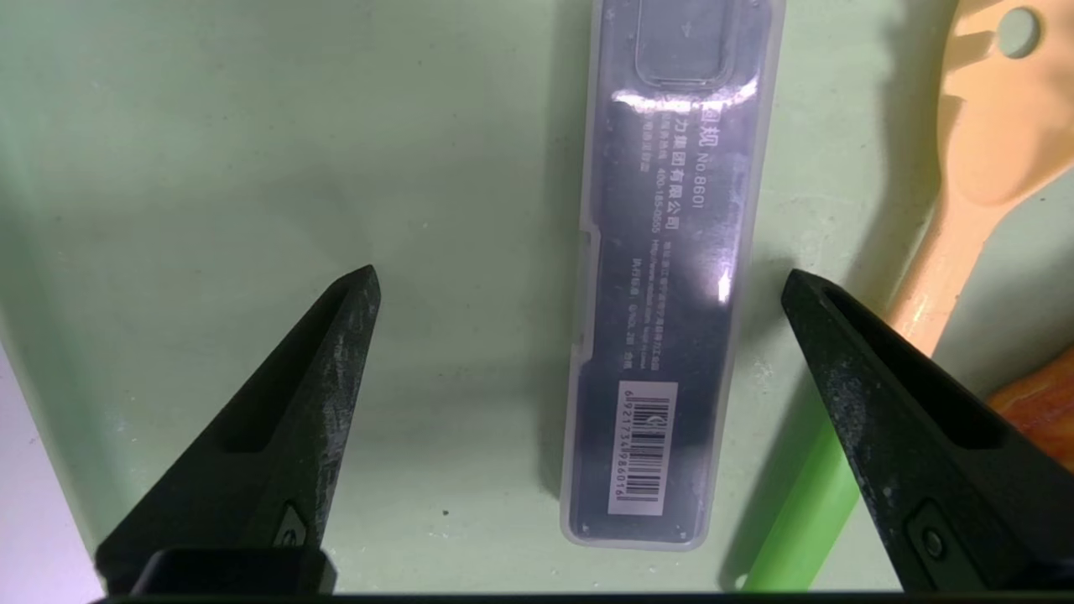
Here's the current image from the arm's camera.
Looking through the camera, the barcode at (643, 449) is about 12.4 centimetres away.
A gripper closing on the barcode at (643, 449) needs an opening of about 1.3 centimetres.
